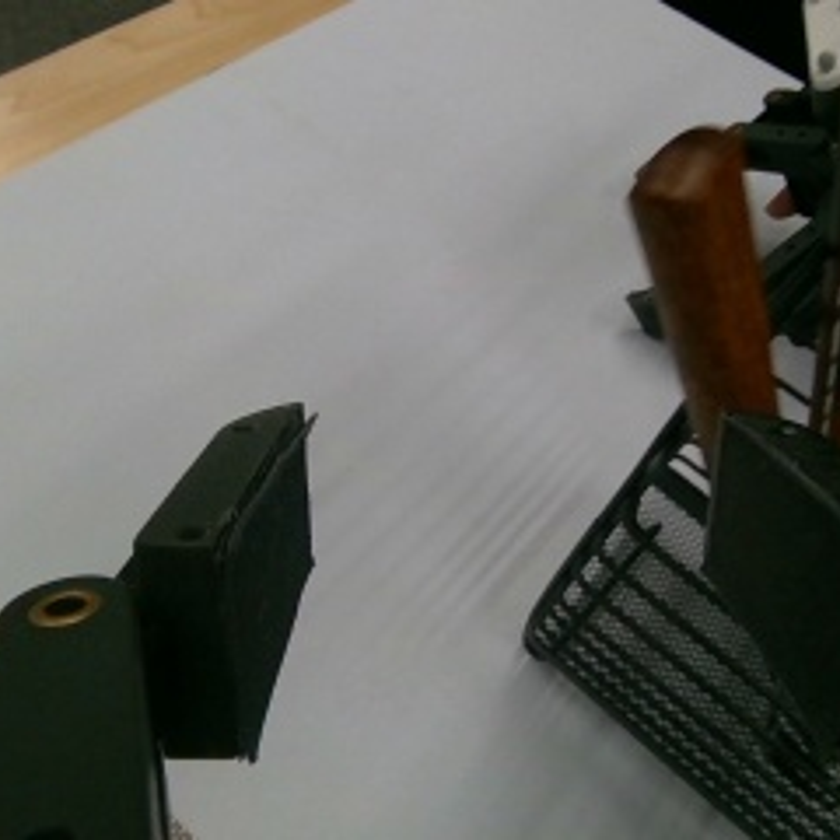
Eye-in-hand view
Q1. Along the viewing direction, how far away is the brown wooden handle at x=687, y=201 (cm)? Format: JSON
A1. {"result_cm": 9.3}

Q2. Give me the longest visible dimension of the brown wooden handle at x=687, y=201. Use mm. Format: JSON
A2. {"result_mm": 37}

